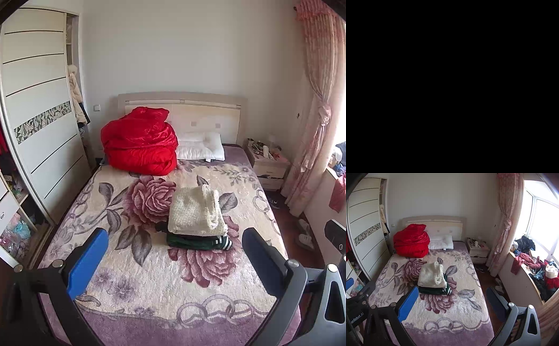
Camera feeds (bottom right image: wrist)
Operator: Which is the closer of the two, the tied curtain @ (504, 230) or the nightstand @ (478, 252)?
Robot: The tied curtain
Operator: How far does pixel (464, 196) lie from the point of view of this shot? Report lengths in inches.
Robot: 55.2 inches
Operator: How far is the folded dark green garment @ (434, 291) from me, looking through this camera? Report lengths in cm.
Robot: 88.0 centimeters
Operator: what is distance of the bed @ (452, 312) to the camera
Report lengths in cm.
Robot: 76.1 centimeters
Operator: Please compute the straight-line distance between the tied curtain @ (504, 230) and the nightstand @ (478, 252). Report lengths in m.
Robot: 0.885 meters
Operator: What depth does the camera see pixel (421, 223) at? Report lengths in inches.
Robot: 68.8 inches
